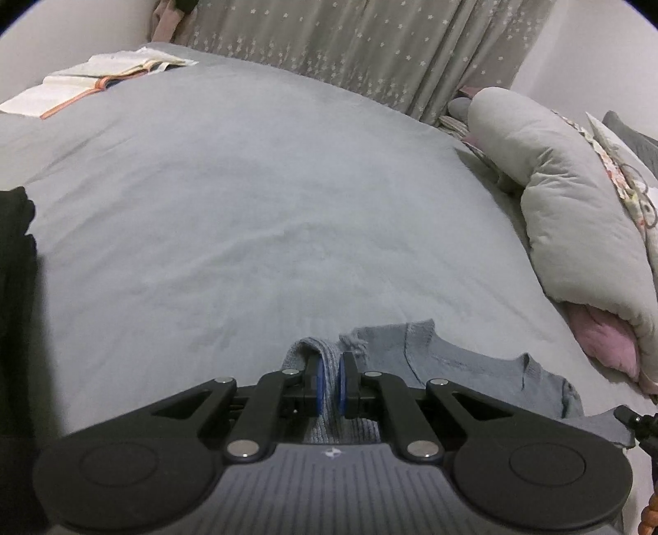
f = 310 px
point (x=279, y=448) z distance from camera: 6 cm
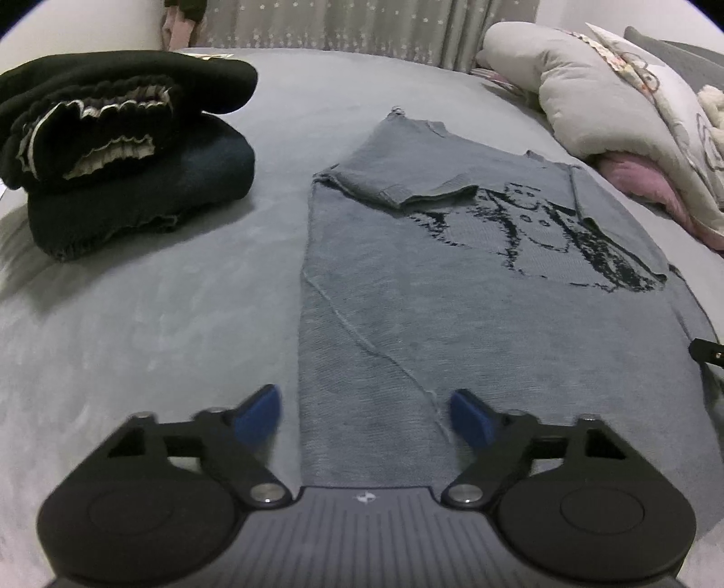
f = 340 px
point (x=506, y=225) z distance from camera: 27 cm
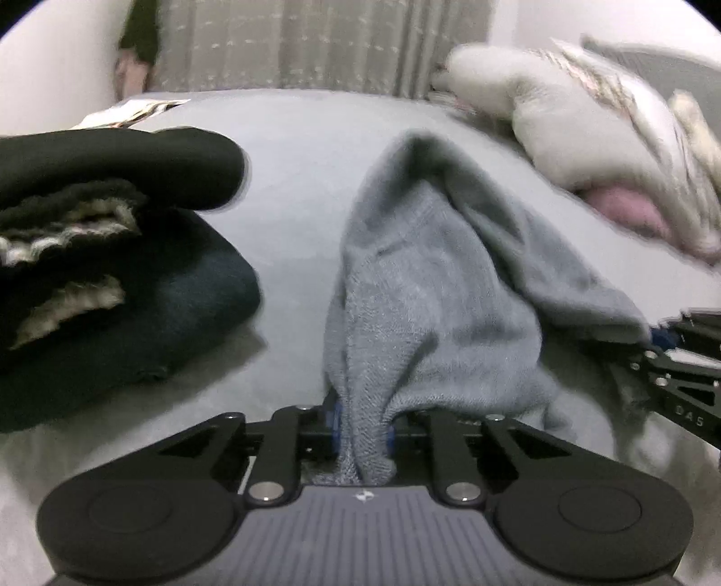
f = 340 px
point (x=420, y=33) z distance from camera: 163 cm
